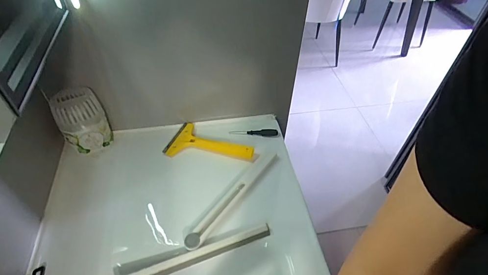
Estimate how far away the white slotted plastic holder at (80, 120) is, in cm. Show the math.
Endpoints: (66, 88), (97, 150)
True size: about 14.8 cm
Size in the image = sqrt((97 - 66)^2 + (150 - 88)^2) = 69 px
Focal length: about 310 px
Distance = focal length * true size / size in the image = 310 * 14.8 / 69 = 66.5 cm
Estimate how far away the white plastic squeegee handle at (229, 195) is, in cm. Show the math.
Endpoints: (270, 151), (186, 249)
True size: about 25.8 cm
Size in the image = sqrt((270 - 186)^2 + (249 - 151)^2) = 129 px
Distance = focal length * true size / size in the image = 310 * 25.8 / 129 = 62.0 cm
